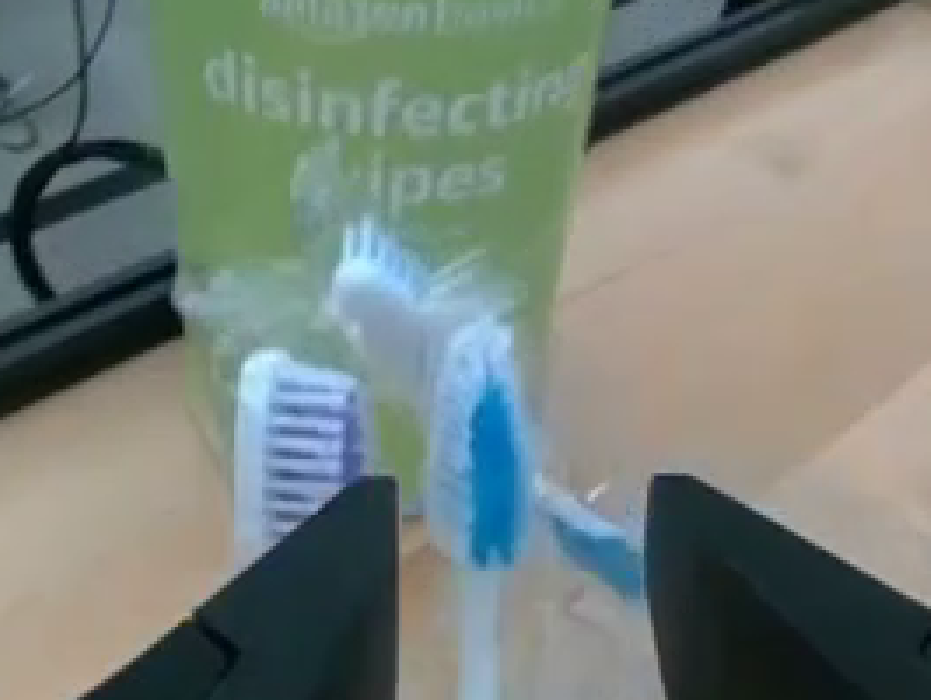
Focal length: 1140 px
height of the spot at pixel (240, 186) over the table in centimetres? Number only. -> 11
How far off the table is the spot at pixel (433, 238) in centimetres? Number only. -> 10
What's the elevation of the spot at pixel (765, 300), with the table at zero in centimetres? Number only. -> 0
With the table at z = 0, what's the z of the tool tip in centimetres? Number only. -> 17
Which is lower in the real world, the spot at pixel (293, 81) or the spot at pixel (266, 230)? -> spot at pixel (266, 230)
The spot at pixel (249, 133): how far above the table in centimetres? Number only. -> 13
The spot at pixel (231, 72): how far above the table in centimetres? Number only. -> 14
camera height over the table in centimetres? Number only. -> 26
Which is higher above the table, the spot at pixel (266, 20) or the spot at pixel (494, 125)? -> spot at pixel (266, 20)
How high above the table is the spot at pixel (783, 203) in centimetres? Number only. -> 0
